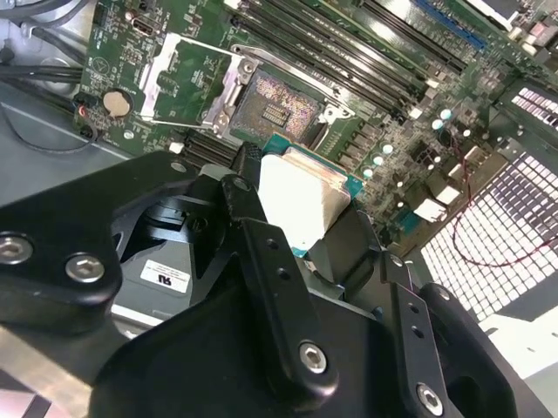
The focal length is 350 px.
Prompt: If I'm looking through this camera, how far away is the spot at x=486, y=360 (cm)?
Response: 9.1

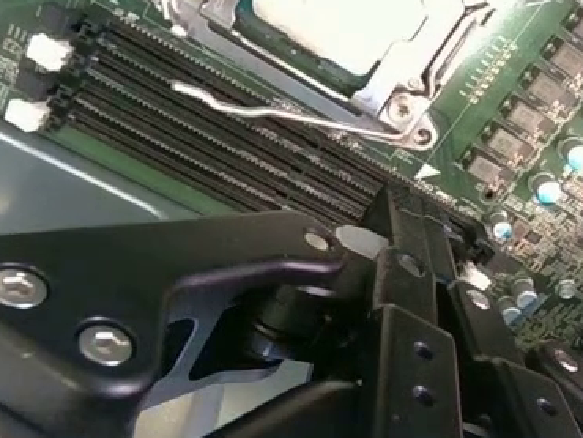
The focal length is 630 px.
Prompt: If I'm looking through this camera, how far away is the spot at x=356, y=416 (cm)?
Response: 7.9

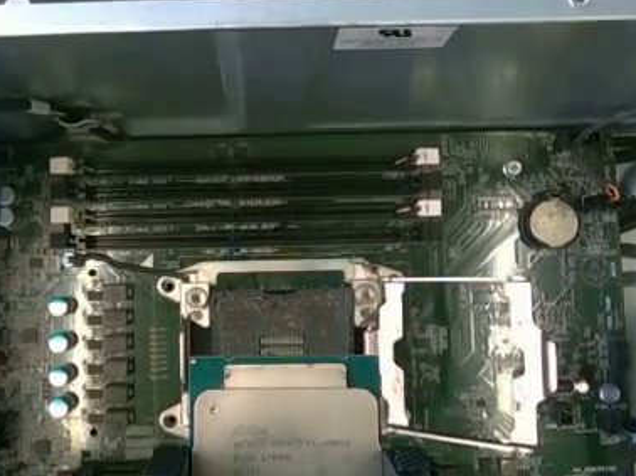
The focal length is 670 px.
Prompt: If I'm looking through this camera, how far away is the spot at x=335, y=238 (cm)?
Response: 28.2

